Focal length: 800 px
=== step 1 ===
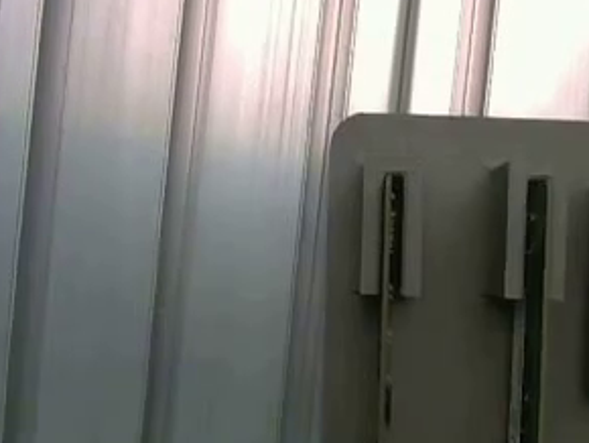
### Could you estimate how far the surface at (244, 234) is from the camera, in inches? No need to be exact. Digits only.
9

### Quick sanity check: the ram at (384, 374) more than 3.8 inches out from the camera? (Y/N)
Y

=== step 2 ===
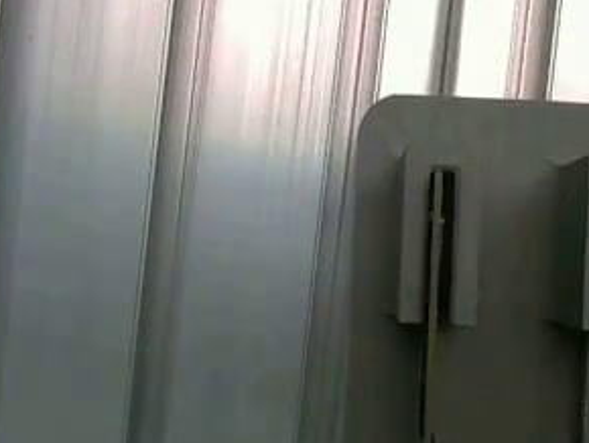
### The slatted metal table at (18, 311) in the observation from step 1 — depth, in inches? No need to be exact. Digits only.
9

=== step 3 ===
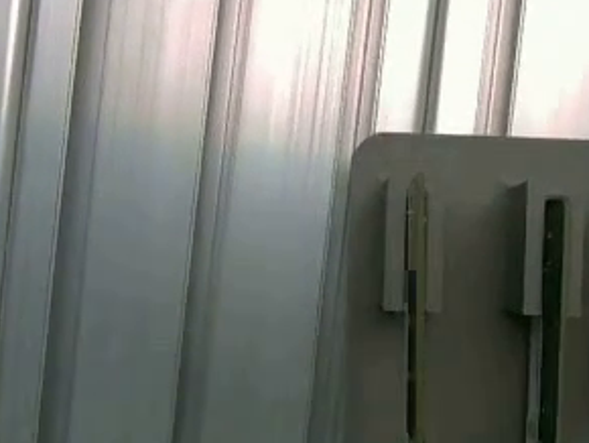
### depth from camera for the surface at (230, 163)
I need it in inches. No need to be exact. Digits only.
9

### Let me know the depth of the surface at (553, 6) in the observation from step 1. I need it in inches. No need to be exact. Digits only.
9

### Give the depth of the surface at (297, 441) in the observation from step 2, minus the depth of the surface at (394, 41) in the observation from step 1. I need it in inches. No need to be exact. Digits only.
-2

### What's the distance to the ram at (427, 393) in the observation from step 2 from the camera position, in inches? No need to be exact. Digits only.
6

